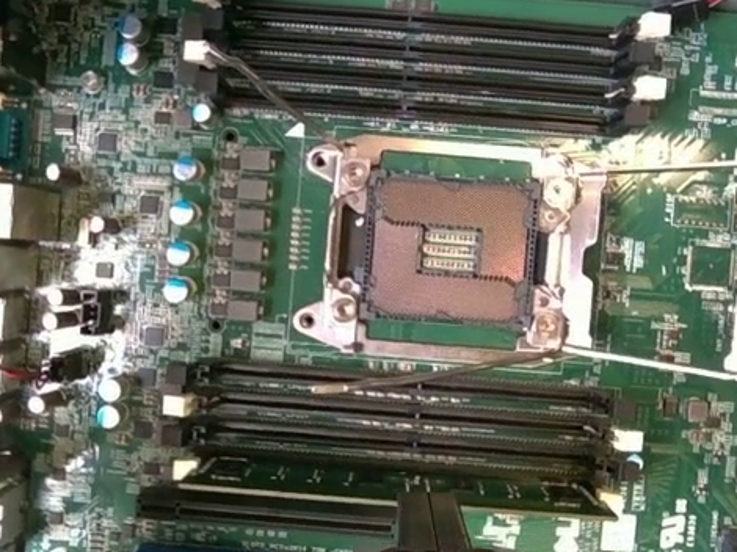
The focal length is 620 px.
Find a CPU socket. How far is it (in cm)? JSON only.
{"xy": [455, 246], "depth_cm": 21.6}
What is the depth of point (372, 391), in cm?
21.7
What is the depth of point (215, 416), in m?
0.217
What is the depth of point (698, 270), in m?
0.216
